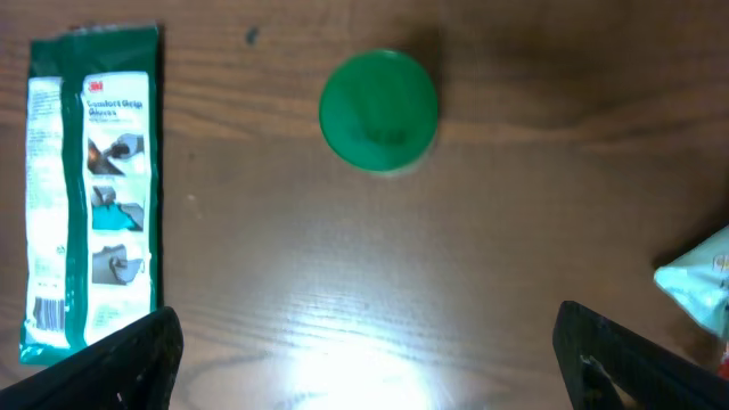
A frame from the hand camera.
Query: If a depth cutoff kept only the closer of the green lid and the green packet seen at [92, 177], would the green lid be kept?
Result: Yes.
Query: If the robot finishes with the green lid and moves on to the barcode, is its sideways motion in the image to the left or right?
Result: Left.
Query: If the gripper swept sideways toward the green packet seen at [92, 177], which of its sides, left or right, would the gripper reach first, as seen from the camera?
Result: Right.
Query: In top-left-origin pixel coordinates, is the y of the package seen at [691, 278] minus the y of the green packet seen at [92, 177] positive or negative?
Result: Positive.
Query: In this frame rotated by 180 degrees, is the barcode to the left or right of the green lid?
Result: Right.
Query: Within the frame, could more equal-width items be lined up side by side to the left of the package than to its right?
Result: Yes.
